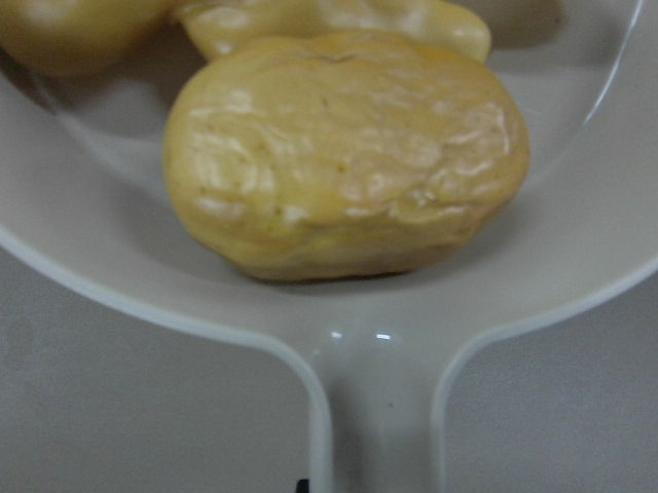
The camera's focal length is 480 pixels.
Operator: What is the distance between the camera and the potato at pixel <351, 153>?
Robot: In camera coordinates, the potato at pixel <351, 153> has a depth of 10.0 cm.
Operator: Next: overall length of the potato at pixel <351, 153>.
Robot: The true length of the potato at pixel <351, 153>, not its pixel size, is 9.0 cm.
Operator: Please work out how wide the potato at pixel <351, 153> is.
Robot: The real-world width of the potato at pixel <351, 153> is close to 6.0 cm.
